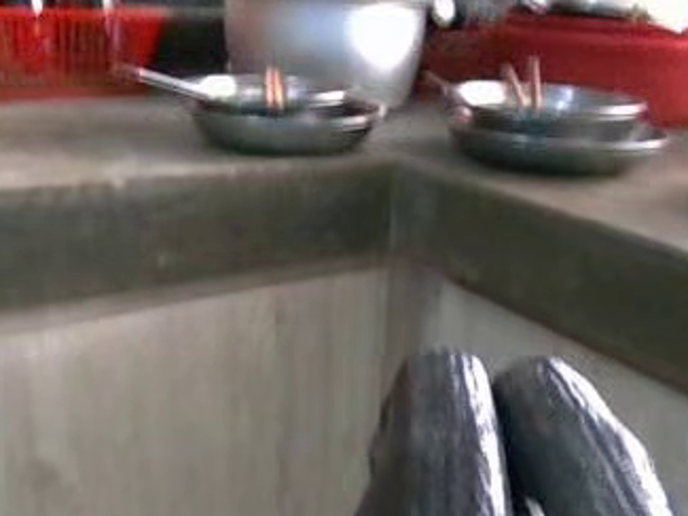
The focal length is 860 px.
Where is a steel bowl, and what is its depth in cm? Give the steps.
Pixel: (352, 34)
Edge pixels: (225, 29), (421, 47)
Size in pixels = √((421 - 225)² + (47 - 29)²) = 197 px
True size ≈ 19.7 cm
Distance = focal length · true size / size in pixels = 860 · 19.7 / 197 = 86.0 cm
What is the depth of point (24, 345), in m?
0.54
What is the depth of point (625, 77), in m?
0.87
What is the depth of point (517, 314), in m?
0.61
